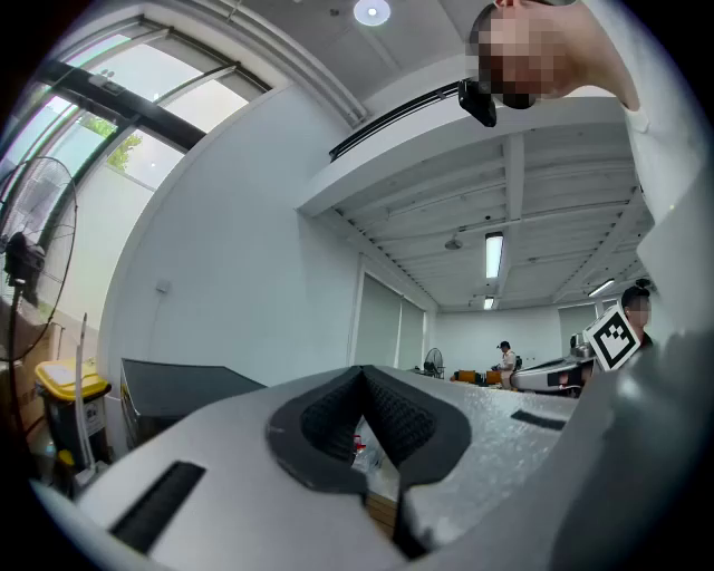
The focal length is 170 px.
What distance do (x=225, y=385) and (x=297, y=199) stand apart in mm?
1783

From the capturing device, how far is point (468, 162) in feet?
3.71

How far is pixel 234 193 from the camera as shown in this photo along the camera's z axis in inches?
46.00

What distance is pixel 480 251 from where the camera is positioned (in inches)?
89.26

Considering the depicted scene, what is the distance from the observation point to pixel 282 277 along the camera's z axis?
59.28 inches

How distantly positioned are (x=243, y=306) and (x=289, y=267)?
0.56m

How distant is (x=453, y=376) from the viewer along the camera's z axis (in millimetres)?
4396

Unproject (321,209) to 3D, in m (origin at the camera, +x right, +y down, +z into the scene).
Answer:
(-0.369, -0.765, 1.667)

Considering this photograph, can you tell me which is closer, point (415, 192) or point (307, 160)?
point (415, 192)

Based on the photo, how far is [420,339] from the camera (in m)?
4.59

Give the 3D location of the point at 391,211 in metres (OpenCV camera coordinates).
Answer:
(0.407, -0.851, 1.917)

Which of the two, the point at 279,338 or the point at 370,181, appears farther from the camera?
the point at 279,338

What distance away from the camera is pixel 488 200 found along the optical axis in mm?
1432

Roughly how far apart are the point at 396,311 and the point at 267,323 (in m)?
2.77

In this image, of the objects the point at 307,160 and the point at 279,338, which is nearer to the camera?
the point at 279,338

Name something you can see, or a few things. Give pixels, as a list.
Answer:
- machine (180, 390)

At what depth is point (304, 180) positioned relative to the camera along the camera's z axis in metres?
1.78

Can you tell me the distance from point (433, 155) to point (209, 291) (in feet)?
6.19
